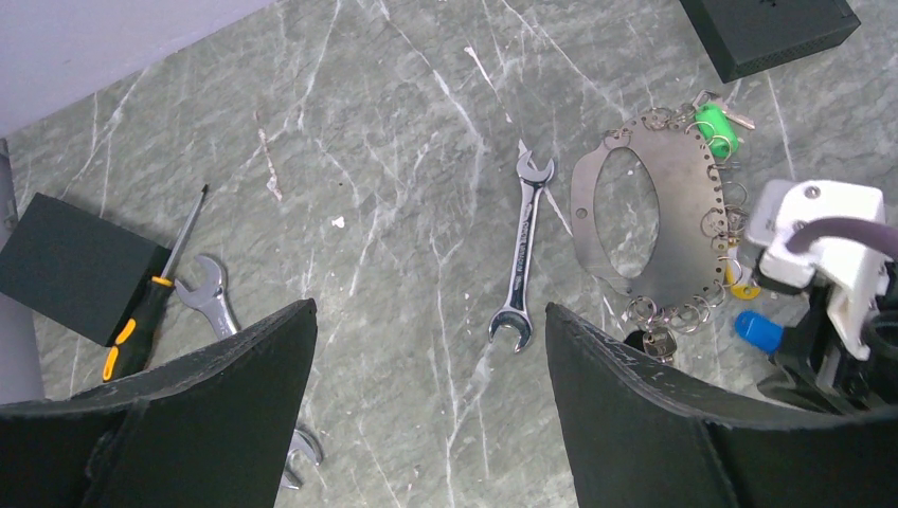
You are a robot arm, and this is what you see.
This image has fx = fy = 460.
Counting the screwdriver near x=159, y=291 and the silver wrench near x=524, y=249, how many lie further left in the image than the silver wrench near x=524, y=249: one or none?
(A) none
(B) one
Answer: (B)
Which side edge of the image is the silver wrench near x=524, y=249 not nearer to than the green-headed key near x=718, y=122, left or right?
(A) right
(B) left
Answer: (A)
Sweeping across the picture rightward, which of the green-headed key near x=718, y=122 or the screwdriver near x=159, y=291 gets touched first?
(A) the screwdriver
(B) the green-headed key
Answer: (A)
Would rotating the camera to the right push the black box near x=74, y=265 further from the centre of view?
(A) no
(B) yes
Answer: (B)
